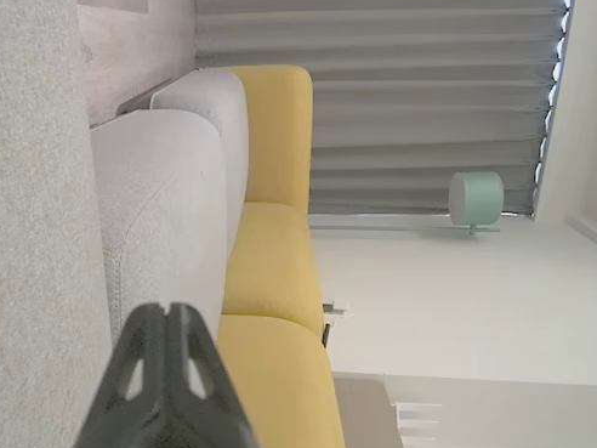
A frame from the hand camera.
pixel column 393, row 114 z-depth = 373.9cm
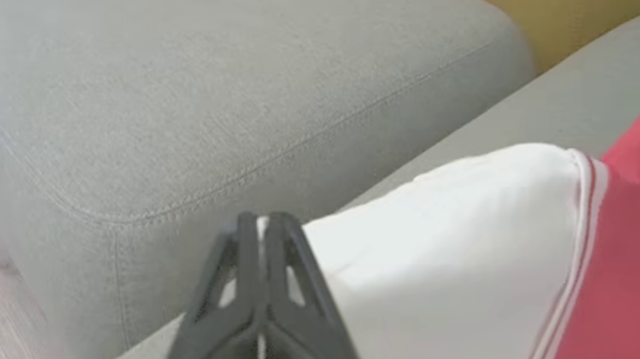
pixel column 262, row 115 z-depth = 50.3cm
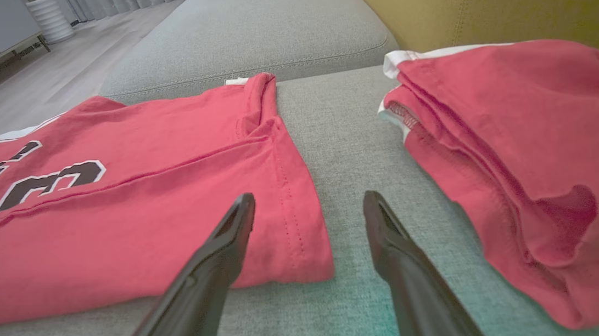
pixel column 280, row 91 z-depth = 27.2cm
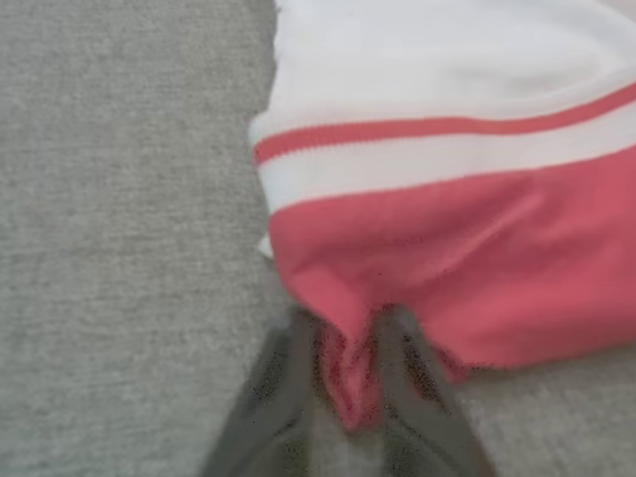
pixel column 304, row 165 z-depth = 10.1cm
